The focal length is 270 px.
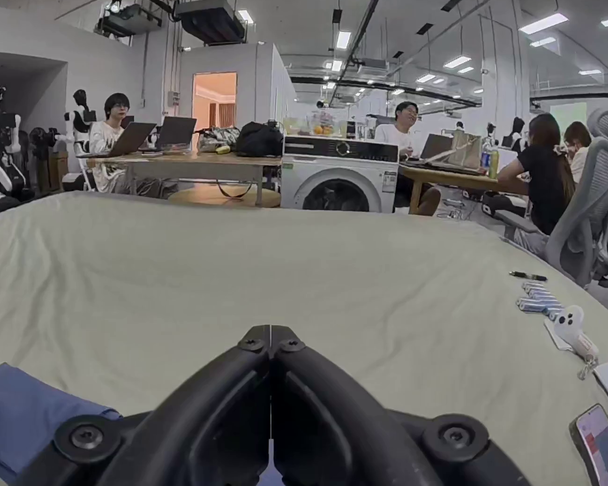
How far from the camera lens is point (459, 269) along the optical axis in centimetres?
58.5

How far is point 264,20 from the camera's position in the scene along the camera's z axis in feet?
19.500

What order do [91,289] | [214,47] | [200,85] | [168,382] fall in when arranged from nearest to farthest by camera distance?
[168,382] → [91,289] → [214,47] → [200,85]

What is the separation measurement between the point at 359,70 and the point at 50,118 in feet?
26.625

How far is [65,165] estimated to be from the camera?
318.3 cm

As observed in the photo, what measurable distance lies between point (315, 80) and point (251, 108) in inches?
105.35

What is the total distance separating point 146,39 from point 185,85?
1.538m

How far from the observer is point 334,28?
246.37 inches

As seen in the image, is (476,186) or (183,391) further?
(476,186)

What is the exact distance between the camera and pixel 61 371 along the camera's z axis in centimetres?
20.6

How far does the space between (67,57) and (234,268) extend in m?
5.370

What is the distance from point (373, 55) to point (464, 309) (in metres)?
8.838

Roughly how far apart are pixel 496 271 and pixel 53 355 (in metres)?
0.889

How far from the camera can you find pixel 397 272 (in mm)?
560

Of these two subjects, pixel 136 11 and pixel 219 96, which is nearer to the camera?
pixel 136 11

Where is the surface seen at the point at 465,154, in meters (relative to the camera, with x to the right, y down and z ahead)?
(0.886, -0.440, 1.225)

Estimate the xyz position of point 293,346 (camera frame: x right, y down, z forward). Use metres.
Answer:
(-0.003, 0.038, 0.093)

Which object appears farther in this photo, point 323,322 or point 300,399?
point 323,322

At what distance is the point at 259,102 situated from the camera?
216.22 inches

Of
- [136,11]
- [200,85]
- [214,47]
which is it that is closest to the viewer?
[136,11]

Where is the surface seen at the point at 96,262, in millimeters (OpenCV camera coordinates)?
(-434, 54, 449)

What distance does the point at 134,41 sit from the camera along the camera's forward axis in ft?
13.106

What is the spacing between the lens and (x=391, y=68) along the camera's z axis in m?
6.976
